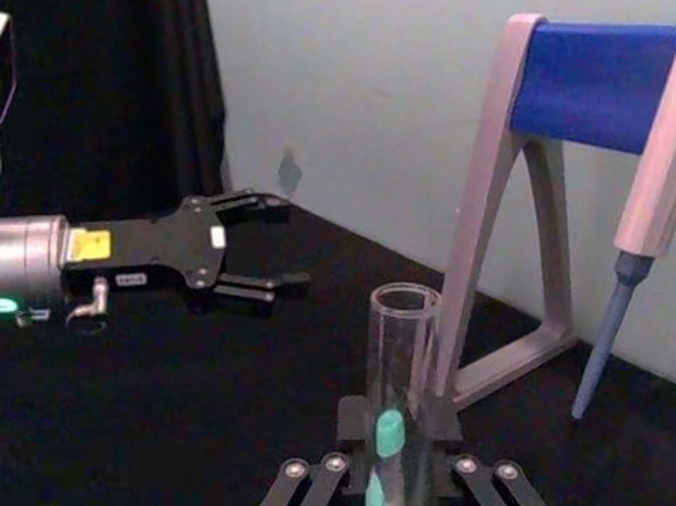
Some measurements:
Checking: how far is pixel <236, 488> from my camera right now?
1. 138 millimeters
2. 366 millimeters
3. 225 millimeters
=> 2
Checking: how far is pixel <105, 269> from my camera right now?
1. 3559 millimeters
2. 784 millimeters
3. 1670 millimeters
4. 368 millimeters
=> 4
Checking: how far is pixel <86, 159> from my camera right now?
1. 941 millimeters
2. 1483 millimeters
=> 1
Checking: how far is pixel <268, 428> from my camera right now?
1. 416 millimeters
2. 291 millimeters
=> 1
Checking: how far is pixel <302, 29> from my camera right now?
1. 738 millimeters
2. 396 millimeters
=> 1
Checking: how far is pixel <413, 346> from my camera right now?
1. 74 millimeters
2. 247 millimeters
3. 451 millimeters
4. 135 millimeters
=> 4
